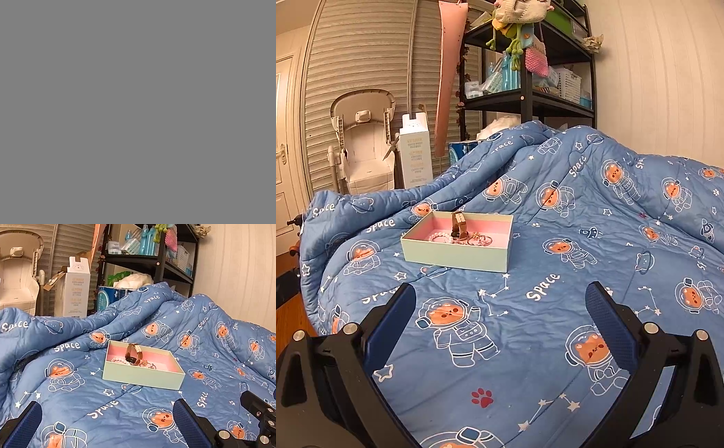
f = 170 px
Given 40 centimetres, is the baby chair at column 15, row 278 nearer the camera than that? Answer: No.
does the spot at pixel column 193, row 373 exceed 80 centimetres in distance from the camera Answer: No.
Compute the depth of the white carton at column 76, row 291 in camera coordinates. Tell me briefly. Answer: Approximately 68.3 centimetres.
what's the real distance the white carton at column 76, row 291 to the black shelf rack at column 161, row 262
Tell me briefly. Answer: 50.9 centimetres
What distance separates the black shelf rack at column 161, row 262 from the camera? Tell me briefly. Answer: Somewhere near 87.6 centimetres.
